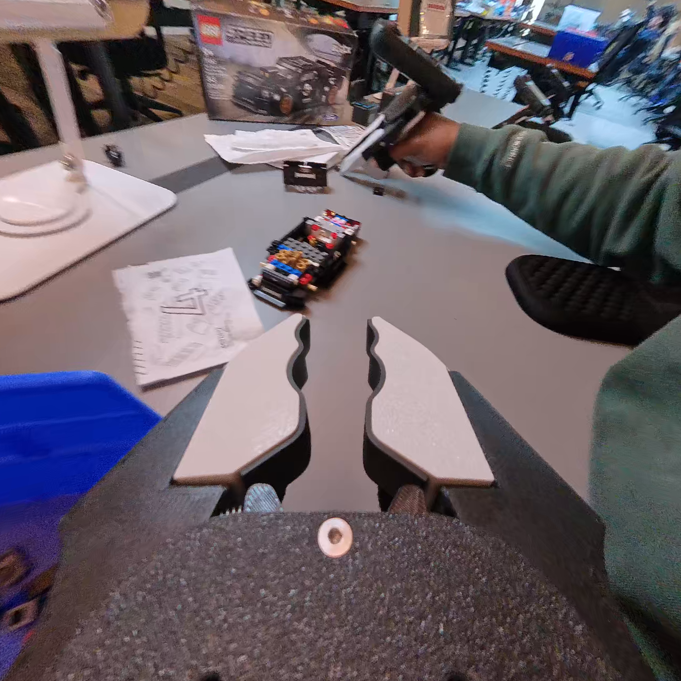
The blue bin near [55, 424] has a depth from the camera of 118 mm.
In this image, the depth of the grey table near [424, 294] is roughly 321 mm.
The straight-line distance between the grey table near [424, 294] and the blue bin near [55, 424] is 306 mm.
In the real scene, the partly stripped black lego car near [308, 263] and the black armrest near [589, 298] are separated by 324 mm, point to point.
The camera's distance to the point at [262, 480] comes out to 65 mm.
